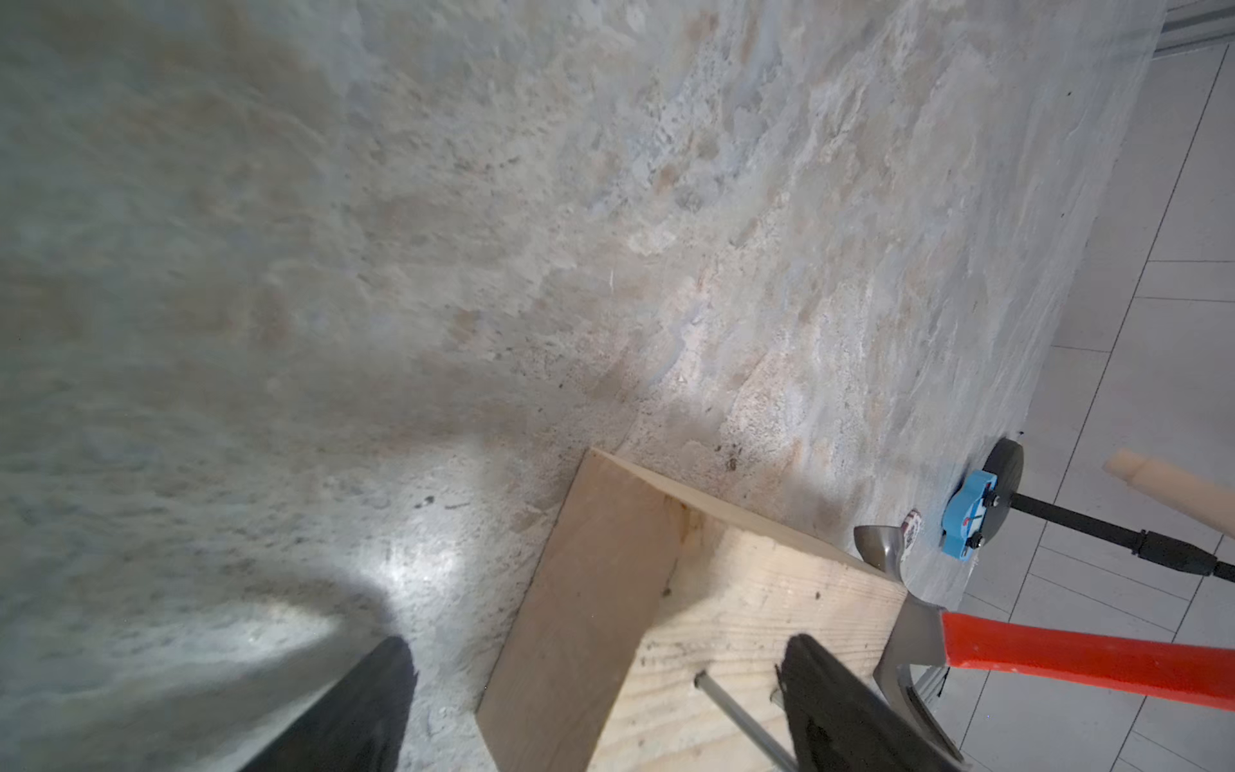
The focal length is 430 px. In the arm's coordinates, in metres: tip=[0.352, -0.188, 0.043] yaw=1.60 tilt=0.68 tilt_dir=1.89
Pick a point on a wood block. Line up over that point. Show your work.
Wood block: pixel (675, 585)
Going straight down, the gripper lands at: (599, 648)
Error right in the picture: about 0.011 m
Error up in the picture: about 0.016 m
Picture right, in the arm's axes = (cos(yaw), sin(yaw)) = (cos(1.60), sin(1.60)) = (-0.029, 1.000)
Picture up, in the arm's axes = (-sin(yaw), cos(yaw)) = (-1.000, -0.029)
Move = error right * picture right + error up * picture up = 0.011 * (-0.029, 1.000) + 0.016 * (-1.000, -0.029) = (-0.016, 0.011) m
Target = tip + move = (0.352, -0.188) + (-0.016, 0.011) = (0.336, -0.177) m
Distance to move = sqrt((-0.016)^2 + 0.011^2) = 0.019 m
Lined up already (within 0.02 m)? 0.019 < 0.02, so yes
